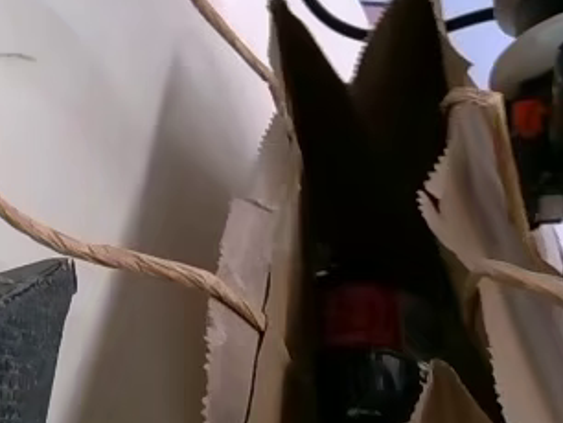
Please tell me the depth of point (138, 201) as seen from the camera. I need it in meters. Digits only. -> 0.199
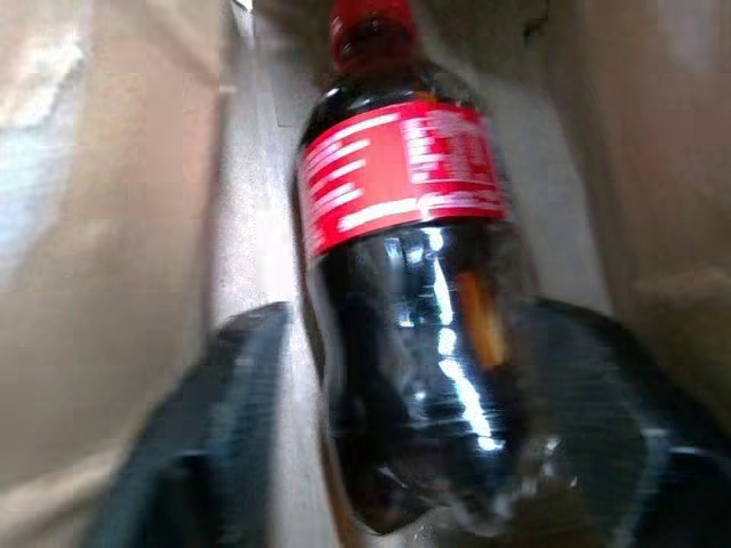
Please tell me the depth of point (291, 279) as seen from the camera. I need it in meters. Digits only. -> 0.139
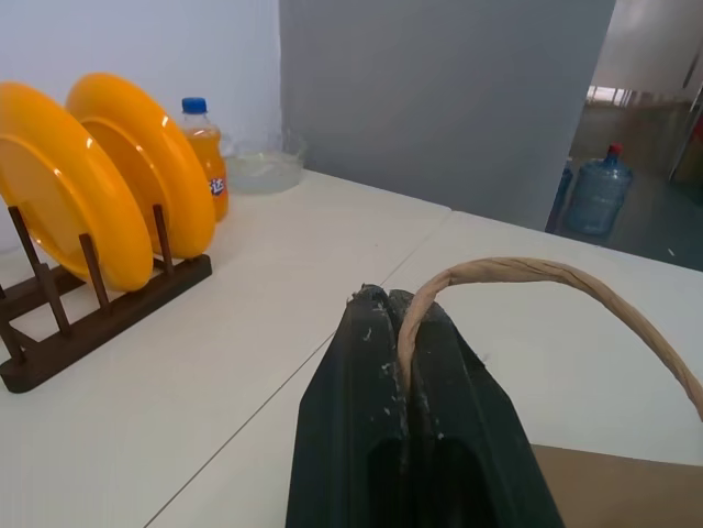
Please tell me the depth of point (145, 153) as seen from the camera. I need it in meters. Digits only. -> 0.362
